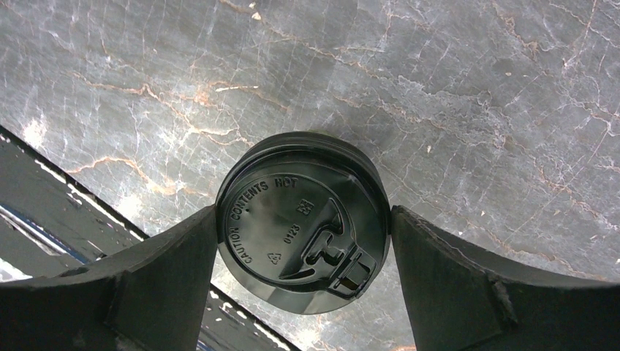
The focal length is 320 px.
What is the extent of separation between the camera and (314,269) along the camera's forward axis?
0.483ft

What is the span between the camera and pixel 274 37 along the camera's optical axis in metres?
0.230

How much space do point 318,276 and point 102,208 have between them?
236 millimetres

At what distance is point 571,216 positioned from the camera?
0.254 m

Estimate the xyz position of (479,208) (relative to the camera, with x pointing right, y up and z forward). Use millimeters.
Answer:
(141, -26, 258)

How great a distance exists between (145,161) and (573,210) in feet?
1.165

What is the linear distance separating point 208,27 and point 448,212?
23.7cm

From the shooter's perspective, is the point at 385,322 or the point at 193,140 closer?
the point at 193,140

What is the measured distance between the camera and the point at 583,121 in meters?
0.231

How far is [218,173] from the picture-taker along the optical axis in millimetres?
265

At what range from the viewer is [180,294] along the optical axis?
0.331 ft

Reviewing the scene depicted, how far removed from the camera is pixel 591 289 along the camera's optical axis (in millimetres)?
44

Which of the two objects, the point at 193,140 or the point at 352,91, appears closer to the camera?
the point at 352,91

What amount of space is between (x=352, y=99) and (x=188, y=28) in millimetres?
132

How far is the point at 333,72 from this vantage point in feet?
0.768

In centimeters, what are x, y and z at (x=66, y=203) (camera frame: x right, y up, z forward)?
(-22.0, -2.5, 28.5)

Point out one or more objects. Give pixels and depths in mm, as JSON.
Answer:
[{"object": "lid", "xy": [300, 220], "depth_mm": 142}]

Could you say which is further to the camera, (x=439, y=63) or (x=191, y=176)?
(x=191, y=176)
